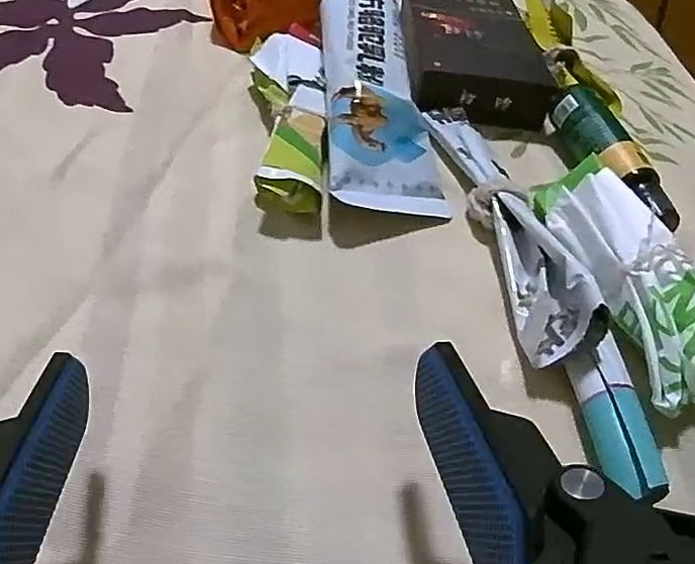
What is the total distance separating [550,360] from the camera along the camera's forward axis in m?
0.15

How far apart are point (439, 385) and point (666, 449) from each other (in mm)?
89

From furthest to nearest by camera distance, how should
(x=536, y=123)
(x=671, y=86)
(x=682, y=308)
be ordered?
1. (x=671, y=86)
2. (x=536, y=123)
3. (x=682, y=308)

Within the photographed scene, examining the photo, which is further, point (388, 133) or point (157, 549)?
point (388, 133)

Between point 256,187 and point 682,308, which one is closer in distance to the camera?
point 682,308

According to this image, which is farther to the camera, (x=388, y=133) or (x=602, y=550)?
(x=388, y=133)

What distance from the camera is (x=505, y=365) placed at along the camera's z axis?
16.5cm

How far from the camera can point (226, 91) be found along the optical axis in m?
0.23

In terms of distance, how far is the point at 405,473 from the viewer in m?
0.14

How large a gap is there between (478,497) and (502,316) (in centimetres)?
9.4

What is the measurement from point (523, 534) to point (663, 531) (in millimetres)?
23

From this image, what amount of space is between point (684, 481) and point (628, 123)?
16.2cm

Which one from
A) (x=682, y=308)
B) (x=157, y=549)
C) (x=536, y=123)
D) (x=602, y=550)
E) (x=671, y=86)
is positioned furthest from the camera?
(x=671, y=86)

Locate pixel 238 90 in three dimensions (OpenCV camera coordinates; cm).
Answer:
(-4.1, -7.5, 23.1)

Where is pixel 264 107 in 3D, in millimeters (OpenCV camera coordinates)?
(-31, -66, 225)

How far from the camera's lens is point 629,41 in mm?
294

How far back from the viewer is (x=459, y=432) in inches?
3.87

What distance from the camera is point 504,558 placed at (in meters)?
0.08

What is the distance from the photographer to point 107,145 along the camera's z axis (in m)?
0.20

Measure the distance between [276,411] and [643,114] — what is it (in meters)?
0.21

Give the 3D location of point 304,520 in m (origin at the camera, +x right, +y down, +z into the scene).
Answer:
(-0.008, 0.053, 0.131)

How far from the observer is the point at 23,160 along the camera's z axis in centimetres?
19.0

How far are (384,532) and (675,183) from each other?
0.18 m
